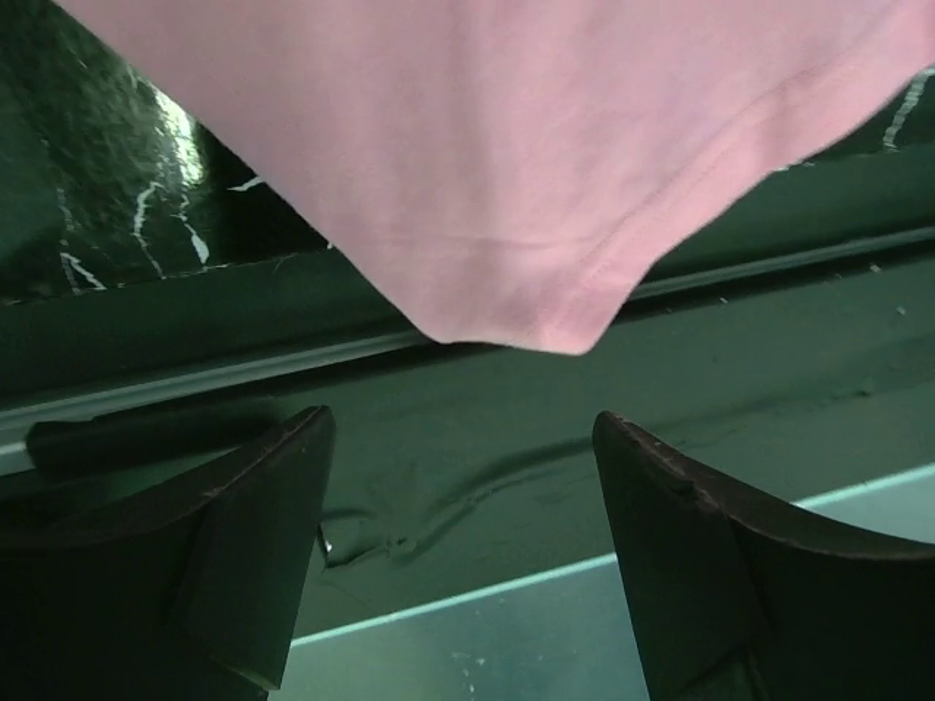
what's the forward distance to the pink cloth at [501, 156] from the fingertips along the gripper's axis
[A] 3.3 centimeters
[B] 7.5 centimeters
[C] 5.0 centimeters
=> C
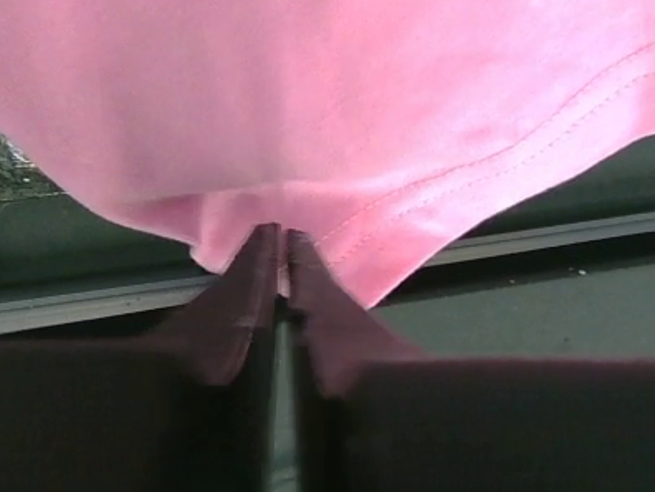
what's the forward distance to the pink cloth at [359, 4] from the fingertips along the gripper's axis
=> 2.2 centimeters
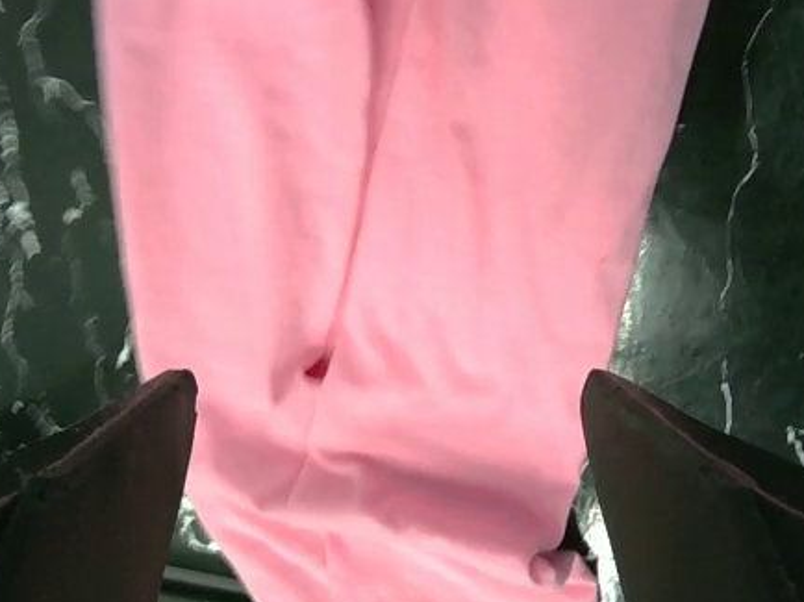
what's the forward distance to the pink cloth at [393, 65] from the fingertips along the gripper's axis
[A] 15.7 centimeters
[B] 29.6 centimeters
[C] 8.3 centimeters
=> A
